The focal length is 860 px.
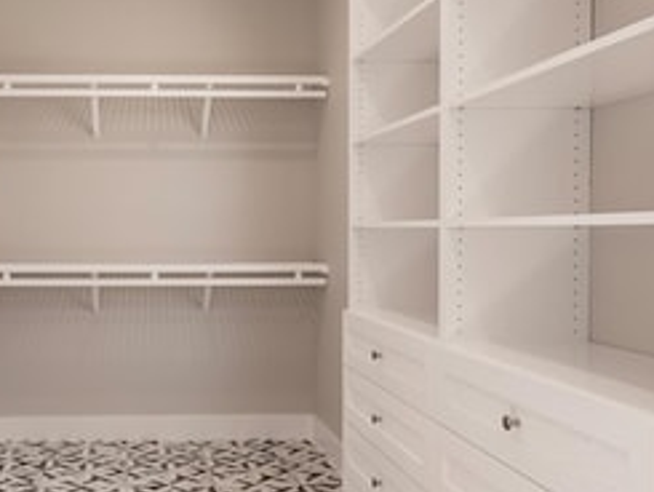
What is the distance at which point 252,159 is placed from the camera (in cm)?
476

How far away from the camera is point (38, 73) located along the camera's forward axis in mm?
4440

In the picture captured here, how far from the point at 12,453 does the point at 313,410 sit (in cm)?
166

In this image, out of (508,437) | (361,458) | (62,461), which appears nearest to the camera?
(508,437)

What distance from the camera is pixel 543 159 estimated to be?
217cm

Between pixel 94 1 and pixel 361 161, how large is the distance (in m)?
2.45

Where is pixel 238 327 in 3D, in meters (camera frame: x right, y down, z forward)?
(-0.50, 0.45, 4.78)

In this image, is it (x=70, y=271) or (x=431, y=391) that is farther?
(x=70, y=271)

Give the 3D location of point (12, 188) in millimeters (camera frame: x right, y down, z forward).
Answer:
(-1727, -318, 4490)

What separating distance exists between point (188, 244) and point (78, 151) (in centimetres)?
79

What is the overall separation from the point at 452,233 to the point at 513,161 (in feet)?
0.72

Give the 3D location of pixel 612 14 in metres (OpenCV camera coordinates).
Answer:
(0.62, -0.52, 2.12)

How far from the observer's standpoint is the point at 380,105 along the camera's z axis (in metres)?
2.87

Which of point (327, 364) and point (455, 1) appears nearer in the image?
point (455, 1)

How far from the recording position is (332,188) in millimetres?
4418

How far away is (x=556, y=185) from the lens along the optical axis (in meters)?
2.19

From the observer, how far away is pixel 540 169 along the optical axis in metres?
2.16

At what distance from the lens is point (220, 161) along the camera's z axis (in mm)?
4721

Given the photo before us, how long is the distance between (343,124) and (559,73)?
2.49 m

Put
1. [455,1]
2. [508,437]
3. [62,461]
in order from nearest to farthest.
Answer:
1. [508,437]
2. [455,1]
3. [62,461]

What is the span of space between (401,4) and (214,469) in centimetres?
240

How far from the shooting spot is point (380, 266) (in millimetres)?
2932

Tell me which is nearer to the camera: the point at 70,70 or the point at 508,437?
the point at 508,437
